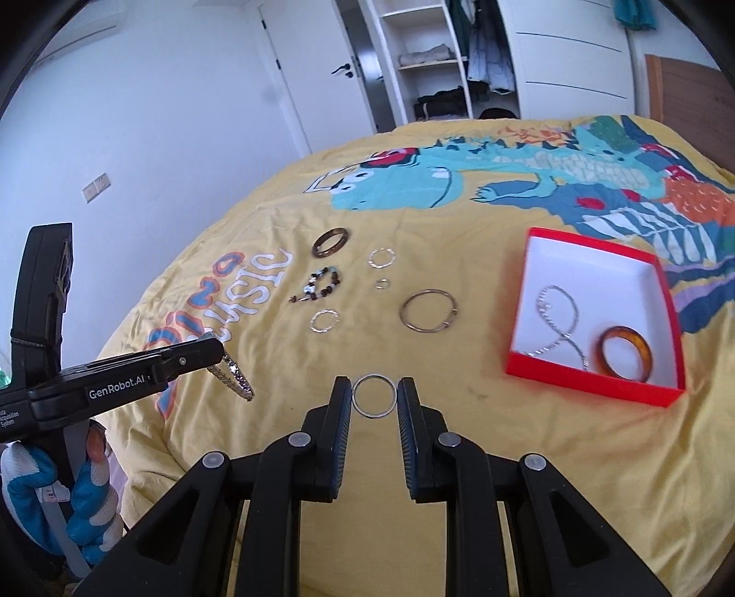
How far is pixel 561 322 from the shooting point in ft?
0.878

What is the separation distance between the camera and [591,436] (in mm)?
177

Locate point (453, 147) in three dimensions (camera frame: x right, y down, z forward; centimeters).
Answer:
(23.7, -49.8, 72.2)

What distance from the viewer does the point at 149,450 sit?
0.255 meters

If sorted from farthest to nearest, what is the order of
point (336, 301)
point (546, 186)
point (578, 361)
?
point (546, 186), point (336, 301), point (578, 361)

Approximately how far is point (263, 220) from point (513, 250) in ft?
1.998

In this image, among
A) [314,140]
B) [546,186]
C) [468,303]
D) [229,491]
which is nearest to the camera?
[229,491]

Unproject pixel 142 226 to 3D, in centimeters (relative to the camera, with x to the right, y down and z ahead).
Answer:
(-127.1, -47.7, 111.4)

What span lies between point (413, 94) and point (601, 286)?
1705 millimetres

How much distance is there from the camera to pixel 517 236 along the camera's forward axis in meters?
0.379

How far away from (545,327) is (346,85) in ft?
6.542

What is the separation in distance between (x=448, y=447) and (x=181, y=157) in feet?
6.402

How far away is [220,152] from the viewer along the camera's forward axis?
1.503 m

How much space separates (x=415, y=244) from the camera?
43.1cm

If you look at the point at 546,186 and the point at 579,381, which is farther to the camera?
the point at 546,186

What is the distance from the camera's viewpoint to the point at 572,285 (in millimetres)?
292

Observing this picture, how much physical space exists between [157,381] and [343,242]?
0.416 m

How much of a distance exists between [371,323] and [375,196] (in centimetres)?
37.7

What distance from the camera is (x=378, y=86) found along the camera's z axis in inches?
59.93

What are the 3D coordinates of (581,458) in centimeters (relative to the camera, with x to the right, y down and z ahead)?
(17.6, 12.2, 16.8)

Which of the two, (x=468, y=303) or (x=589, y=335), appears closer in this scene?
(x=589, y=335)

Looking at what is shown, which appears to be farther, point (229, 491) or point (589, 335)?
point (589, 335)

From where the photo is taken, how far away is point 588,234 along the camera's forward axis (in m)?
0.334
